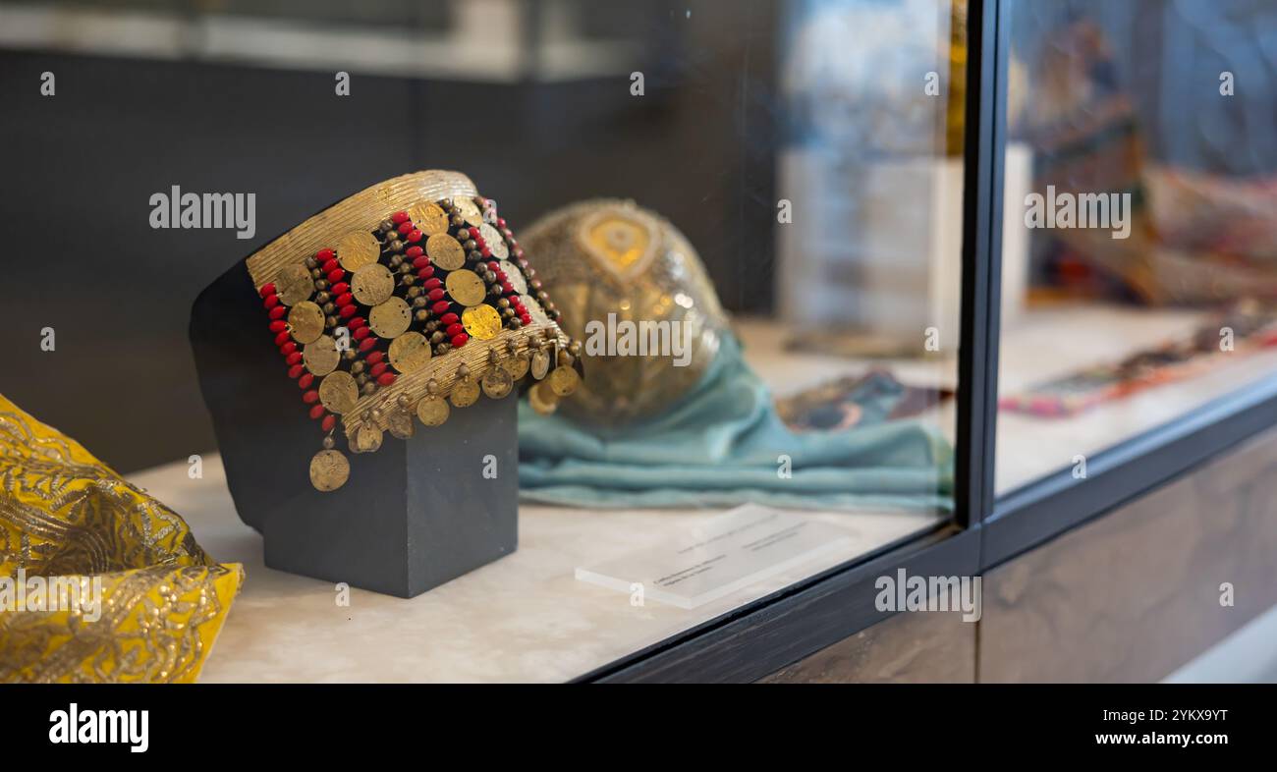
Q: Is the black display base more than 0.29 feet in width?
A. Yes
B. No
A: A.
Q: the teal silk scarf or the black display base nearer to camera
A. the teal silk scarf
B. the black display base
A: B.
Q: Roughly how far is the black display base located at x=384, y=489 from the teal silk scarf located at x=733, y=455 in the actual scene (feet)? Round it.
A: 1 foot
